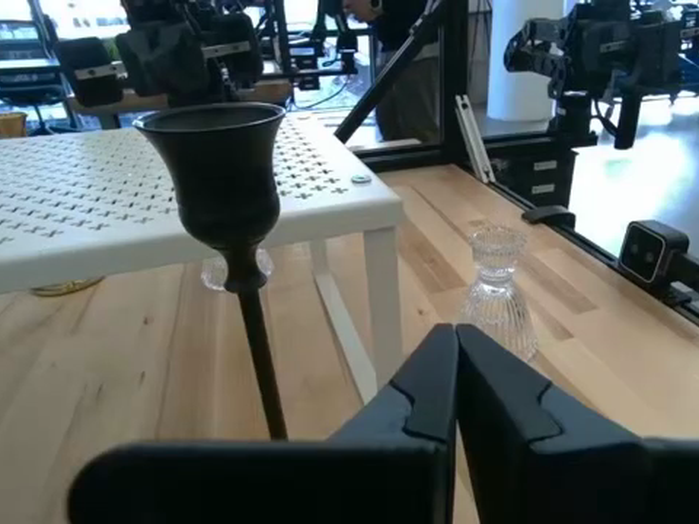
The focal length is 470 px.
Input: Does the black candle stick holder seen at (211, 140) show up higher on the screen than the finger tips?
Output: Yes.
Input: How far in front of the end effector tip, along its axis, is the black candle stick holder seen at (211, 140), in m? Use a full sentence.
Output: To be level with the black candle stick holder seen at (211, 140), the gripper must still advance 0.012 m.
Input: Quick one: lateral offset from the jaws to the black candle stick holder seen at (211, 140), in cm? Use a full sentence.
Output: Lining my fingers up with the black candle stick holder seen at (211, 140) takes a sideways move of 5.5 cm to the left.
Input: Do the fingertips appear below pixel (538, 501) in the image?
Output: No.
